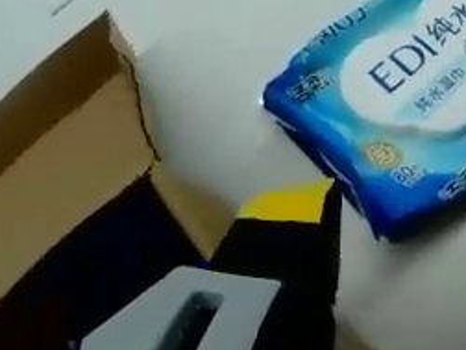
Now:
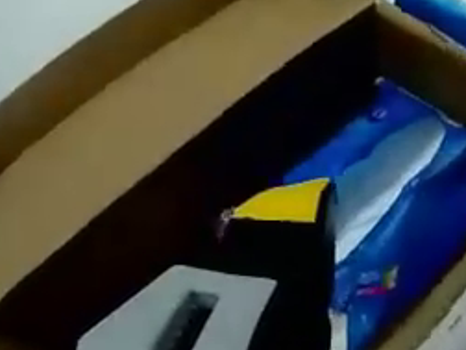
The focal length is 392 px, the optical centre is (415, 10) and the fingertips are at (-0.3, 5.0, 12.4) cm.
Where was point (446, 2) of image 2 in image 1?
[328, 110]
